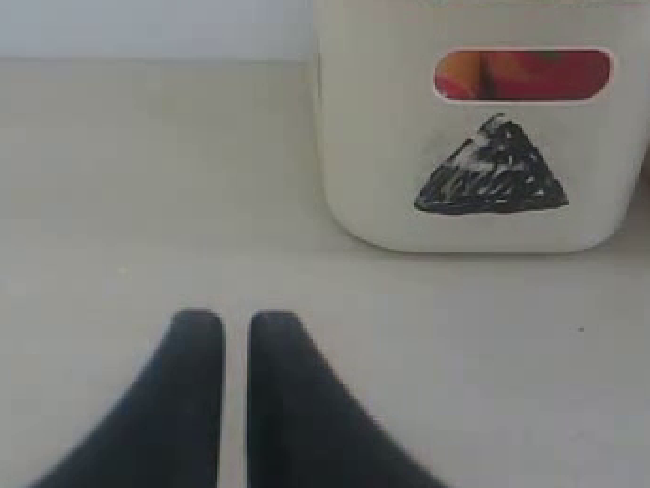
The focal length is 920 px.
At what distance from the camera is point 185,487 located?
7.6cm

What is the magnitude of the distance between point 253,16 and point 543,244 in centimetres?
29.4

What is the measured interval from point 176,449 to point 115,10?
0.621 meters

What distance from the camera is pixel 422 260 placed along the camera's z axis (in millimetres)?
486

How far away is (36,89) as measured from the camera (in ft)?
2.073

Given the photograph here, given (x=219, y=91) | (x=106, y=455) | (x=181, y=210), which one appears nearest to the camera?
(x=106, y=455)

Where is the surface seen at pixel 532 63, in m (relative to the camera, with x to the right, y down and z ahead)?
(0.099, -0.087, 0.448)

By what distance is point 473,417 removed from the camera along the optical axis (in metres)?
0.398

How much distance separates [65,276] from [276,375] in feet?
1.258

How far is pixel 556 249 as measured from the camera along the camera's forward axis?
0.491 meters

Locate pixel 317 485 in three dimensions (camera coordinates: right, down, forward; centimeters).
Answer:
(-0.1, 1.9, 7.7)

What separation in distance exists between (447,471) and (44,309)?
200 millimetres

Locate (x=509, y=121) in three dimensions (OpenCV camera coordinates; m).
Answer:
(0.085, -0.057, 0.434)

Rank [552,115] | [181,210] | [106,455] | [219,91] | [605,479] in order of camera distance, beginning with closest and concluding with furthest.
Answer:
[106,455] < [605,479] < [552,115] < [181,210] < [219,91]

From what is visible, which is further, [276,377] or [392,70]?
[392,70]

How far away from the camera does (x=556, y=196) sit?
0.466m

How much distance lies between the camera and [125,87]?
64.0 cm

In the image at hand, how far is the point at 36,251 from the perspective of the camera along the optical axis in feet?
1.561

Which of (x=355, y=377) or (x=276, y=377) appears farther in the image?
(x=355, y=377)

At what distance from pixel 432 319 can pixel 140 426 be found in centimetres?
37.0

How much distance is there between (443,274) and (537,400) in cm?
9.1

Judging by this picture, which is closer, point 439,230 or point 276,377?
point 276,377

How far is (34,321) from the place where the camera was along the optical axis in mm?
432
